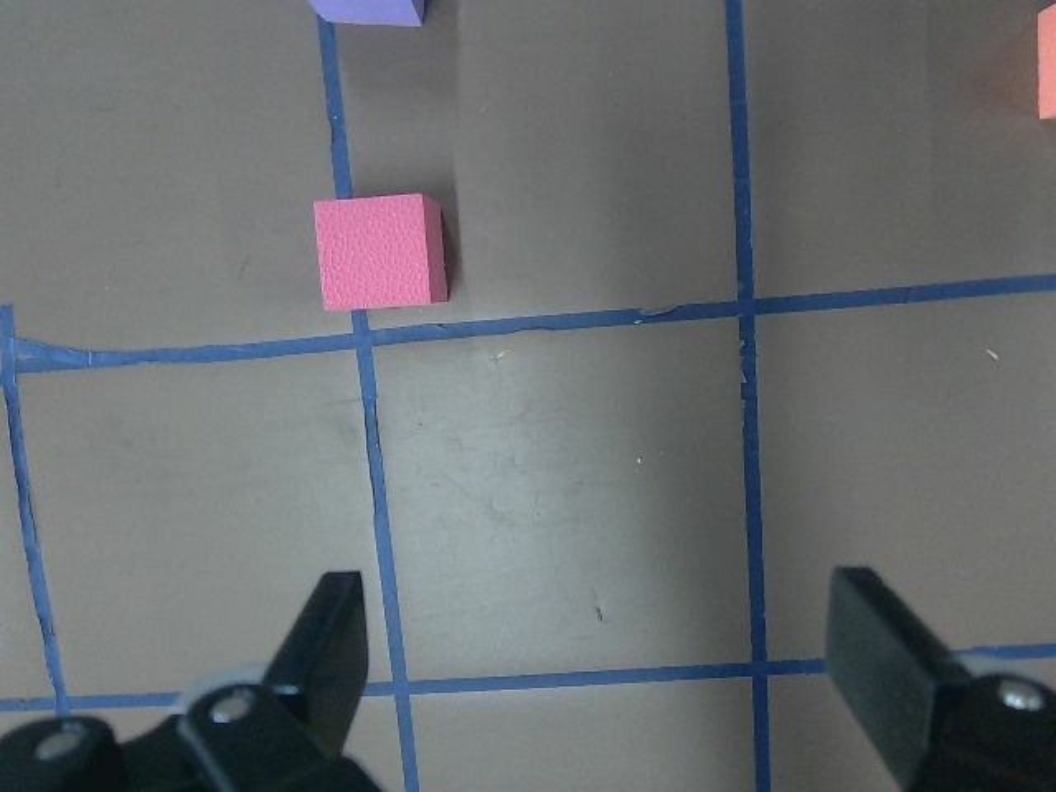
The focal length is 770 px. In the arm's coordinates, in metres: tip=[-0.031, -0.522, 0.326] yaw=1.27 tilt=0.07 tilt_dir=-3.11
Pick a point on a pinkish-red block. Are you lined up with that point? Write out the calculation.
Pinkish-red block: pixel (380, 243)
Spot straight below the gripper: (585, 384)
Error right in the image ≈ -0.112 m
Error up in the image ≈ 0.087 m
Image right, in the arm's axes = (cos(yaw), sin(yaw)) = (cos(1.27), sin(1.27)) = (0.296, 0.955)
Image up, in the arm's axes = (-sin(yaw), cos(yaw)) = (-0.955, 0.296)
Move = error right × image right + error up × image up = -0.112 × (0.296, 0.955) + 0.087 × (-0.955, 0.296) = (-0.116, -0.081) m
New position = tip + move = (-0.031, -0.522) + (-0.116, -0.081) = (-0.147, -0.603) m
Length of the move = √((-0.116)² + (-0.081)²) = 0.141 m
Lined up (within 0.02 m)? 0.141 ≥ 0.02, so no
